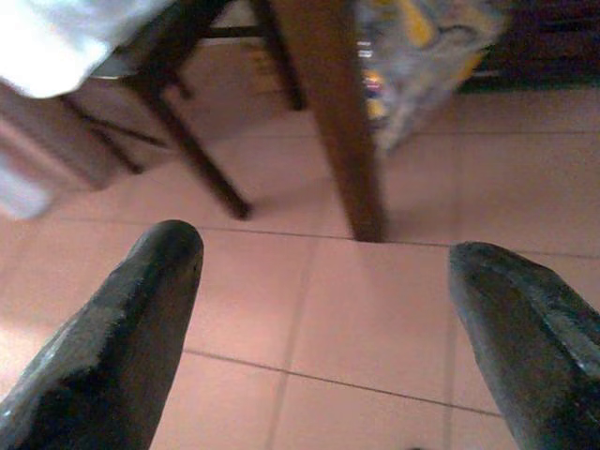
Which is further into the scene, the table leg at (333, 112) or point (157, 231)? The table leg at (333, 112)
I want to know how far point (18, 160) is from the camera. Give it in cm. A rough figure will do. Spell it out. Ninety-nine centimetres
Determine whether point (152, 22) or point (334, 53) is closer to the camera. Point (334, 53)
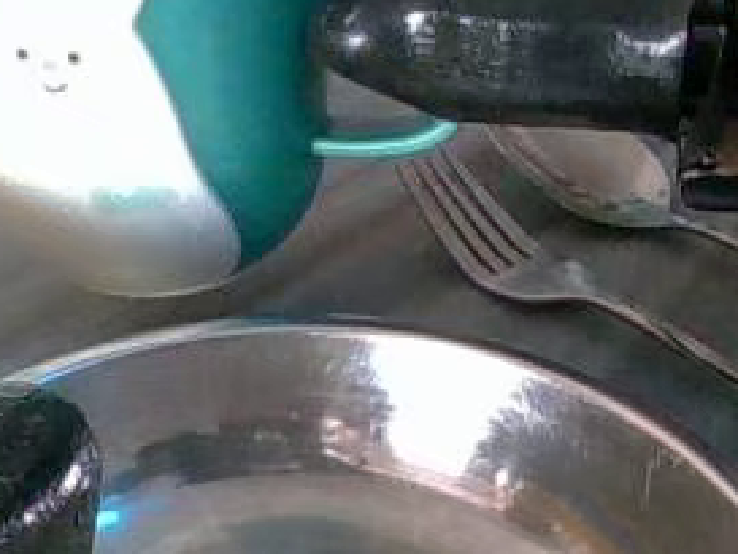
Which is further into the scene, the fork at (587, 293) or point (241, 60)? The fork at (587, 293)
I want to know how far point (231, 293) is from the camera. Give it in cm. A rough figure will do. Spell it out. Twenty-seven centimetres
